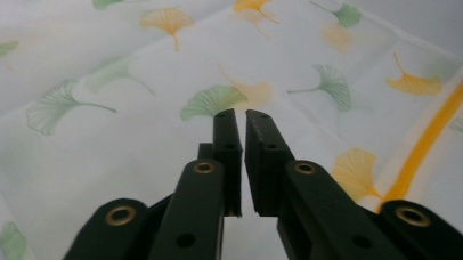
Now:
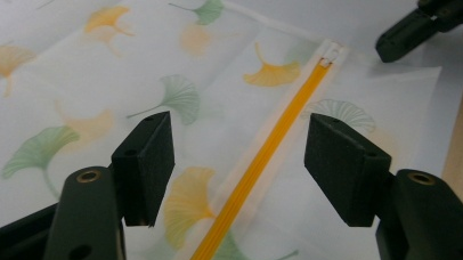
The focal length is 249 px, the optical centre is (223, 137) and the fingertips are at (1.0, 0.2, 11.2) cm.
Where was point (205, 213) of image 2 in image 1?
[371, 192]
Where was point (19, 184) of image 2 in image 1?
[197, 127]
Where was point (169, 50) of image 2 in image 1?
[316, 43]
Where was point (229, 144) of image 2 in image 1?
[384, 136]
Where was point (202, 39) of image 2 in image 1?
[344, 39]
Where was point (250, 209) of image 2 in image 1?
[413, 197]
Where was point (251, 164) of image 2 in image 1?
[407, 158]
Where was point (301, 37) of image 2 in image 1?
[439, 55]
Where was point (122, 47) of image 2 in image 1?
[270, 31]
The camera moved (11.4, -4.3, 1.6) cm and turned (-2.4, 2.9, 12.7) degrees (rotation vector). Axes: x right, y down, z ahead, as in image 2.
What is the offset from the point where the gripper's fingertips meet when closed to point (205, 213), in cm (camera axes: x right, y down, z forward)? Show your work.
Match in image 1: (371, 192)
Lens distortion: small
Without the rotation = (371, 192) rotated by (2.4, -2.9, -12.7) degrees = (361, 149)
Disparity in x = 361 - 205 = 156 px
Pixels from centre = 361 - 223 = 138 px
Depth = (focal length * move right - pixels from centre * move ahead) / disparity = (249 * 11.4 - 138 * 1.6) / 156 = (2838.6 - 220.8) / 156 = 2617.8 / 156 = 16.8 cm
Right of the camera = (x - centre x) * depth / focal length = (205 - 223) * 16.8 / 249 = -1.2 cm
Down from the camera = (y - centre y) * depth / focal length = (213 - 137) * 16.8 / 249 = 5.1 cm
Offset = (right, down, depth) - fingertips = (-1.2, 5.1, 16.8) - (1.0, 0.2, 11.2) = (-2.2, 4.9, 5.6) cm
Between the fingers? no
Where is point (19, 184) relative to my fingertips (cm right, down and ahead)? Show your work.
Match in image 1: (197, 127)
Lens distortion: small
Without the rotation = (197, 127) rotated by (2.4, -2.9, -12.7) degrees = (181, 124)
Disparity in x = 181 - 19 = 162 px
Pixels from centre = 181 - 223 = -42 px
Depth = (focal length * move right - pixels from centre * move ahead) / disparity = (249 * 11.4 - (-42) * 1.6) / 162 = (2838.6 - (-67.2)) / 162 = 2905.8 / 162 = 17.9 cm
Right of the camera ~ -14.8 cm
Down from the camera ~ 3.5 cm
Offset = (right, down, depth) - fingertips = (-14.8, 3.5, 17.9) - (1.0, 0.2, 11.2) = (-15.8, 3.3, 6.7) cm
Between the fingers? no
